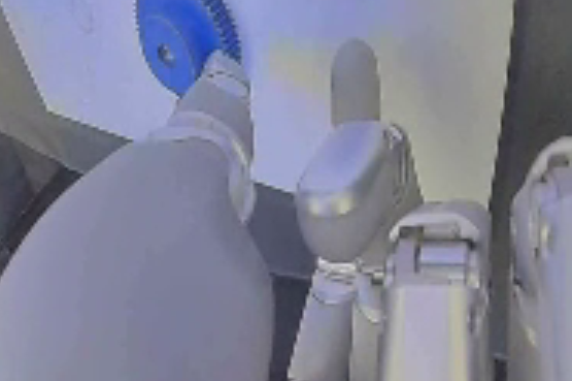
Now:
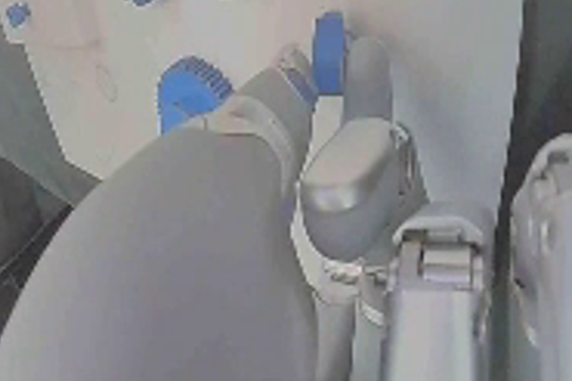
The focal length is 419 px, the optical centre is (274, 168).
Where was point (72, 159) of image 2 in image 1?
[55, 108]
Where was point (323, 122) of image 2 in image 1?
[313, 5]
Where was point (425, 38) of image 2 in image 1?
out of view
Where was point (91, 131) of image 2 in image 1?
[70, 70]
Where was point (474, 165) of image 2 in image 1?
[481, 30]
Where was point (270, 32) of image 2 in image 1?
out of view
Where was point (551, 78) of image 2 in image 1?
out of view
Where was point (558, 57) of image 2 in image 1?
out of view
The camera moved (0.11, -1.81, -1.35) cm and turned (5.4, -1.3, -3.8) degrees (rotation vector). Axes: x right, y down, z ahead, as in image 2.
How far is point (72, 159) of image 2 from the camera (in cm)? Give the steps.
In image 1: (55, 108)
Lens distortion: too large to triangulate
Depth by eye: about 37.5 cm
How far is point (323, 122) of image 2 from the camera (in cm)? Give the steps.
In image 1: (313, 5)
Lens distortion: too large to triangulate
Depth by eye: about 16.9 cm
